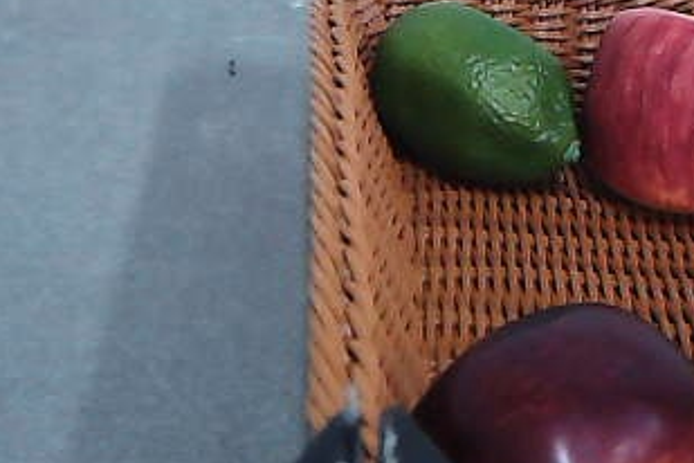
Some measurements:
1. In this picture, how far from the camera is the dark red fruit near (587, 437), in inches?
7.8 inches
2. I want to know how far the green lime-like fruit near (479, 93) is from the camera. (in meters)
0.346 meters
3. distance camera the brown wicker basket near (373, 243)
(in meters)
0.258 meters
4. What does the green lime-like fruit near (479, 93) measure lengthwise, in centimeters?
8.4 centimeters
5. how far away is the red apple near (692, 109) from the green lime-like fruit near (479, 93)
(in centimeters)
7.0 centimeters
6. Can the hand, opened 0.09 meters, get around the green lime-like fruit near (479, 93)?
yes
